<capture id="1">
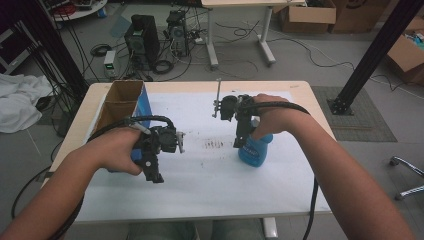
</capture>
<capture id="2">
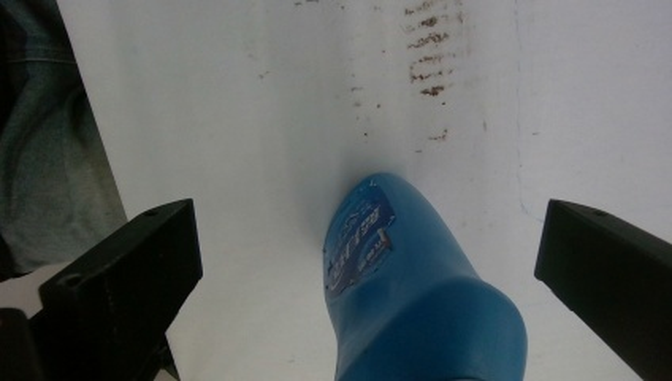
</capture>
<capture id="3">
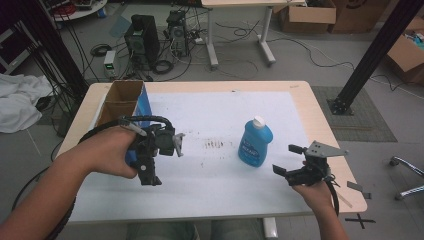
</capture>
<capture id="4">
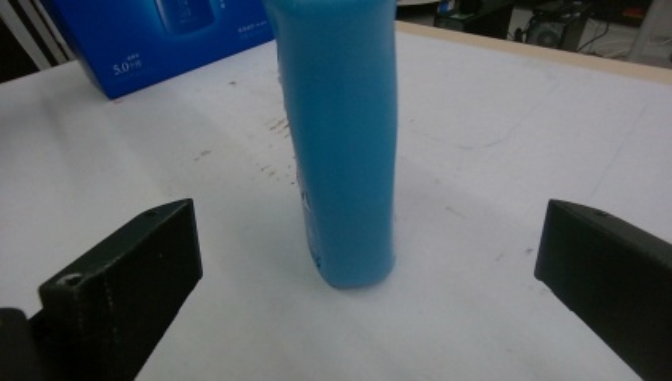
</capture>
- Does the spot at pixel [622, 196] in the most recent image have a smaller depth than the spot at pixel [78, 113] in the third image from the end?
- Yep.
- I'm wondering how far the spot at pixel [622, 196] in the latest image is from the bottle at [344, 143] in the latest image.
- 20.0 cm.
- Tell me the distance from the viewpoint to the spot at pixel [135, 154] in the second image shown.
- 25.2 cm.
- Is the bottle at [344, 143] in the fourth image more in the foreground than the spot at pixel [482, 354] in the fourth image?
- Yep.
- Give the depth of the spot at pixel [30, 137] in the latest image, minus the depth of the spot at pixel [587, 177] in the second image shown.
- 9.2 cm.
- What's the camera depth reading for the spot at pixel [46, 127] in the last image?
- 37.3 cm.
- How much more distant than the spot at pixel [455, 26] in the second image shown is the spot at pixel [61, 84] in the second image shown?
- 10.3 cm.
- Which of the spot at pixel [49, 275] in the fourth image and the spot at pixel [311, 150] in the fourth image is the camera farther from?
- The spot at pixel [49, 275] in the fourth image.
